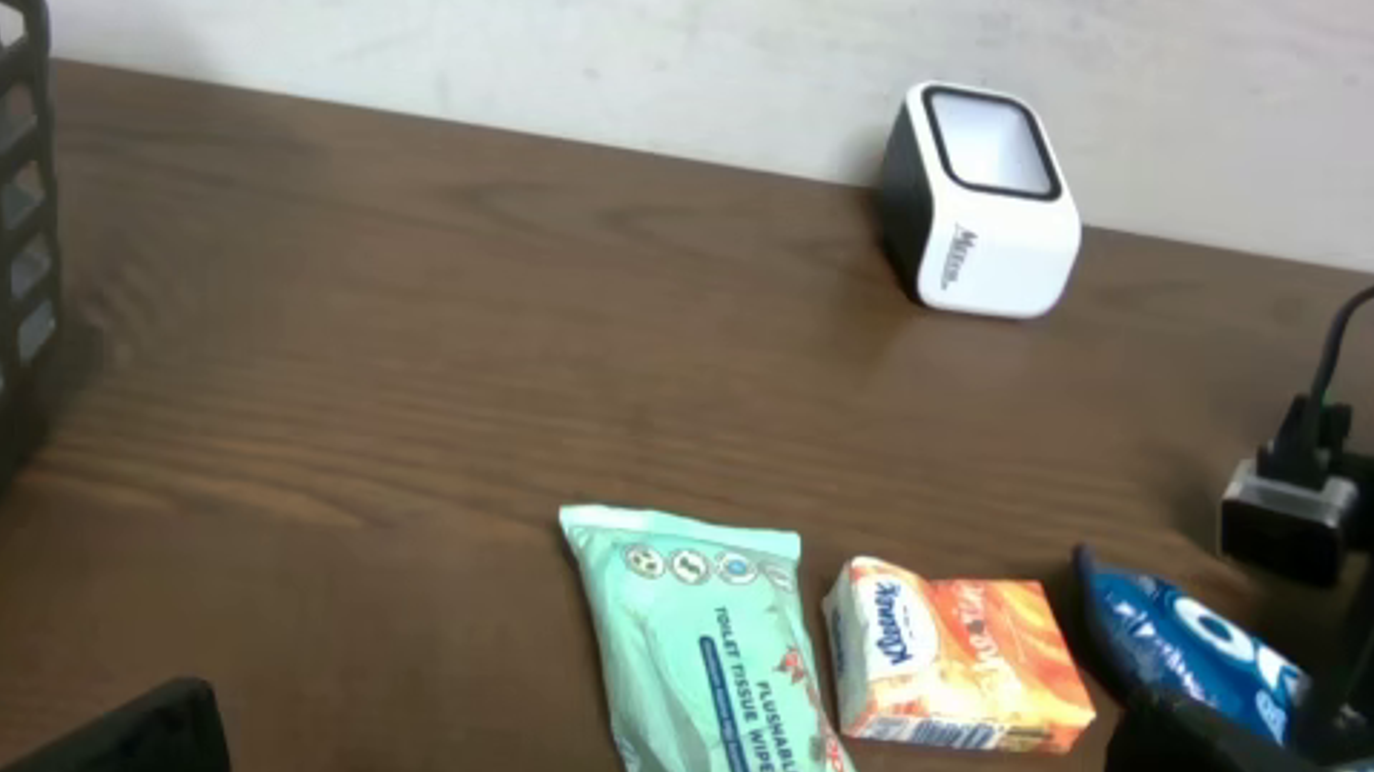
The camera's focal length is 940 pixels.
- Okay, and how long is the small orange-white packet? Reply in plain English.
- About 75 millimeters, I think.
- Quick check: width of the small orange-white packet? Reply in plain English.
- My estimate is 51 millimeters.
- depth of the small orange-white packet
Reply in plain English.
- Looks like 276 millimeters.
